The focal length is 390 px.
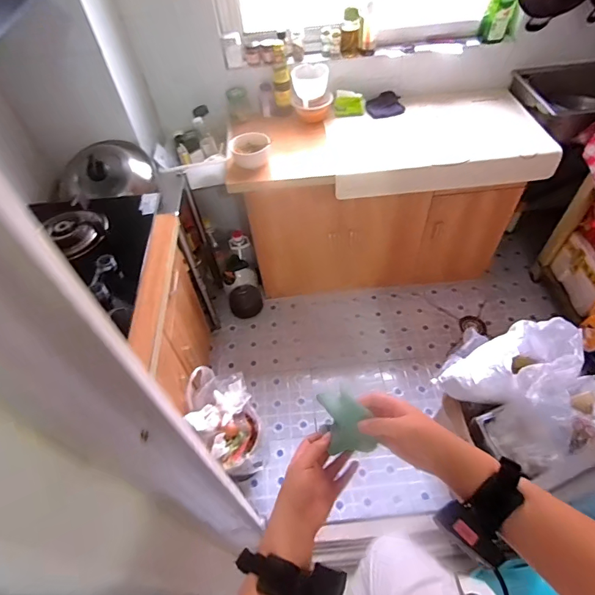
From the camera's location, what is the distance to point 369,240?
168.9 cm

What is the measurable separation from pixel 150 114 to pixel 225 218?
2.102 ft

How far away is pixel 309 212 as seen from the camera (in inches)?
60.46

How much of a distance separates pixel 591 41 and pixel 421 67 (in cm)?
60.3

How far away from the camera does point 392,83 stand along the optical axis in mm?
1602

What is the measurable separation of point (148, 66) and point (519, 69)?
1480 mm

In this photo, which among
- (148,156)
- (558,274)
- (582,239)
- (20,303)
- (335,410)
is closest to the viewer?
(20,303)

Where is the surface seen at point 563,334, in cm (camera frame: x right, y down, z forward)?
(81.0, 11.3, 119.3)

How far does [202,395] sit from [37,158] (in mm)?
952

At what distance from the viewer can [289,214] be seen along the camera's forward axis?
1.548 m

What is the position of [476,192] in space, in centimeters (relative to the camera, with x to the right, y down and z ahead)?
(68.6, -40.5, 150.4)

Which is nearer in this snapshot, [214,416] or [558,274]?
[214,416]

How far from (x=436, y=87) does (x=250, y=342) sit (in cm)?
136.0

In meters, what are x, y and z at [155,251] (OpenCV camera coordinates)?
(-0.403, -0.131, 1.110)

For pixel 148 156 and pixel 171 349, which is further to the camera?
pixel 148 156

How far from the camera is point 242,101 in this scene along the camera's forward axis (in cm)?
160.5

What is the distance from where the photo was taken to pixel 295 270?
179.1 centimetres

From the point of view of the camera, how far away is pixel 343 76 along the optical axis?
152.1cm

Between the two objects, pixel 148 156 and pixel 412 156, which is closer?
pixel 148 156

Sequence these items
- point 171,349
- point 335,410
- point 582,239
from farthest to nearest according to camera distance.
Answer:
point 582,239 → point 171,349 → point 335,410

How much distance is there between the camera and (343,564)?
4.290ft

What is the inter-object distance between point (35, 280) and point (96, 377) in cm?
10.5

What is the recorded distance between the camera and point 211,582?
0.650 metres
